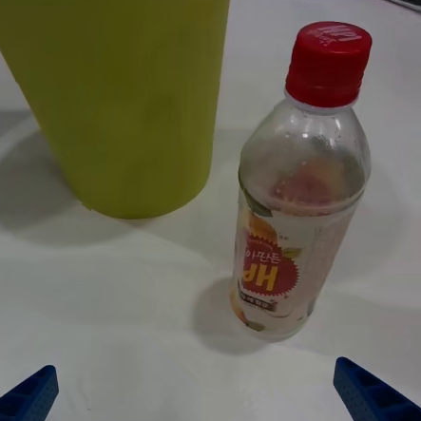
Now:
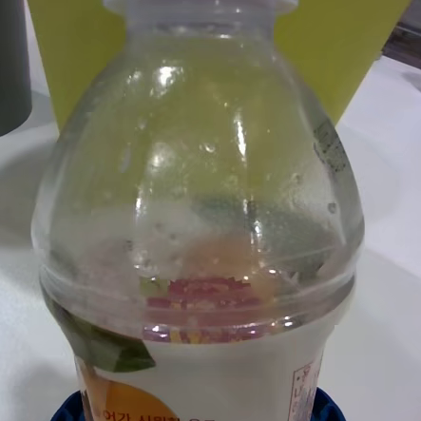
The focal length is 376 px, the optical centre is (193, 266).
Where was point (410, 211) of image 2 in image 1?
hidden
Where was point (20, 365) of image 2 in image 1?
[76, 295]
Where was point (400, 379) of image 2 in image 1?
hidden
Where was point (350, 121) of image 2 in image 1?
[239, 43]
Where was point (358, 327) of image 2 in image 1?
hidden
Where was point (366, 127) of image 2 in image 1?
[253, 44]
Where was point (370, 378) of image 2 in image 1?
hidden
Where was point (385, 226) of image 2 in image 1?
hidden
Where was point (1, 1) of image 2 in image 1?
out of view
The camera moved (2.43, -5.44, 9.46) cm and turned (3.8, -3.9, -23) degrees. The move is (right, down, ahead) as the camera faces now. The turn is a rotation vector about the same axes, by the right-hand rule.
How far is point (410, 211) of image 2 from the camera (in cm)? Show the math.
Match in image 1: hidden, so can't triangulate
Estimated depth: about 39.4 cm
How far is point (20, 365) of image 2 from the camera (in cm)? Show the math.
Match in image 1: (76, 295)
Lens distortion: small
With the camera's turn undone = (76, 295) rotated by (-3.8, 3.9, 23) degrees = (96, 276)
Parallax in y = 276 - 365 = -89 px
Pixels from centre = 276 - 266 = 10 px
Depth = (focal length * move down - pixels from centre * move ahead) / parallax = (376 * (-5.44) - 10 * 9.46) / (-89) = (-2045.44 - 94.6) / (-89) = -2140.04 / (-89) = 24.0 cm
